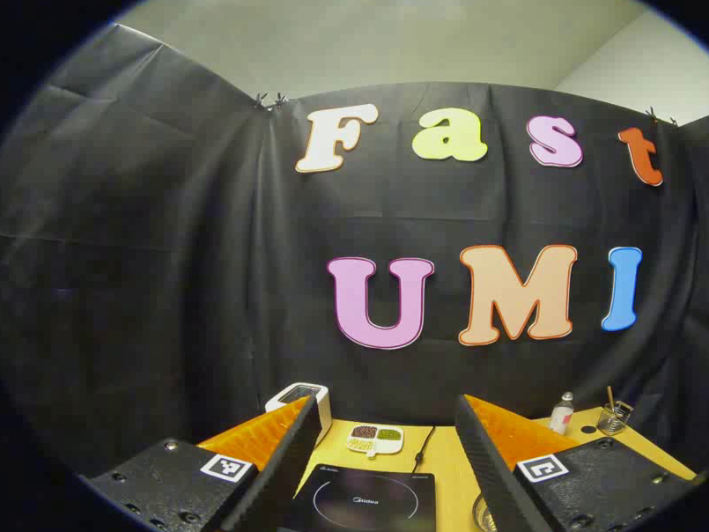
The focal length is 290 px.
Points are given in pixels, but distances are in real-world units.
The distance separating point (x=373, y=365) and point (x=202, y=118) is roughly 101.6 centimeters.
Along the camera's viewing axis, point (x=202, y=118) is 68.7 centimeters out.
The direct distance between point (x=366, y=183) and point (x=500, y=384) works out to 77.4 centimeters.
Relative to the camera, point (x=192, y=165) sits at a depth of 68.1 centimeters.
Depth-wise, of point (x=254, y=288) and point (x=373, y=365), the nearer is point (x=373, y=365).
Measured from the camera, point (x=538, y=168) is 65.0 centimeters away.
